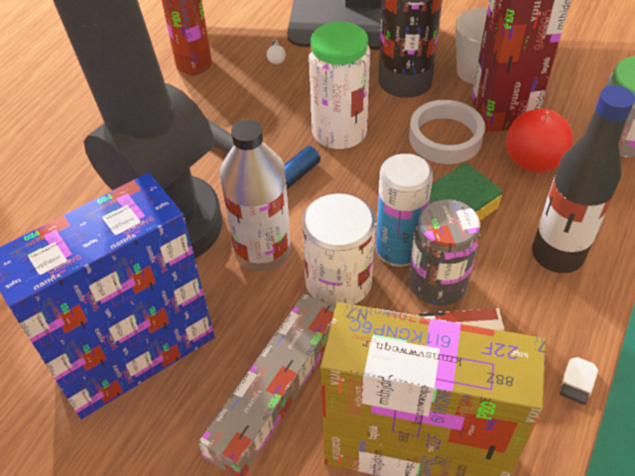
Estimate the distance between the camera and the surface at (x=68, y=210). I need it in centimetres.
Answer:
90.2 centimetres.
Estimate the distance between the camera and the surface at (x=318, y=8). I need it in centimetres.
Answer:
113.4 centimetres.
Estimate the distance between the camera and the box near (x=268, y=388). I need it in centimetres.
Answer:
70.4 centimetres.
